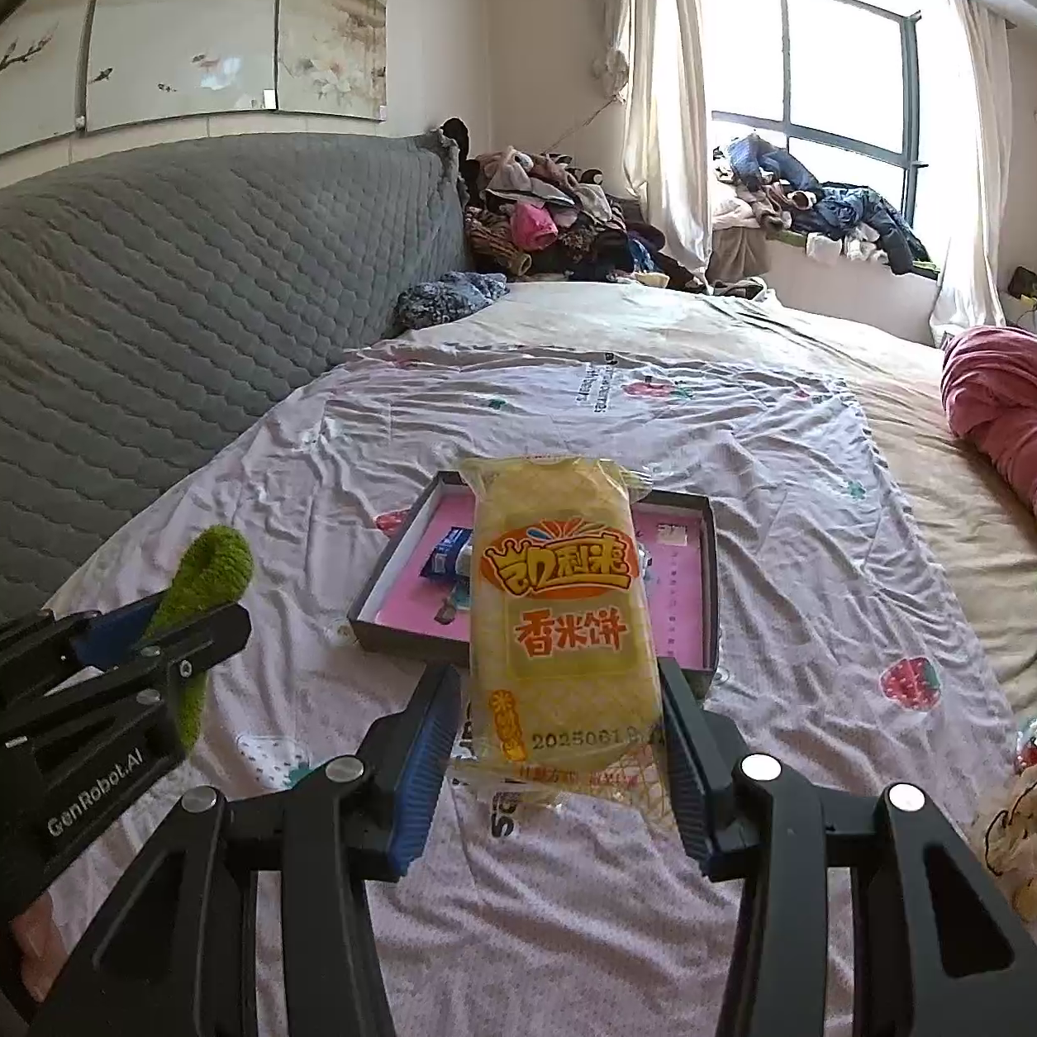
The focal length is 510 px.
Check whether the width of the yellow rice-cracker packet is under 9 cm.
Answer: Yes
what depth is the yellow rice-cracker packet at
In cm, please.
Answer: That's 9.9 cm.
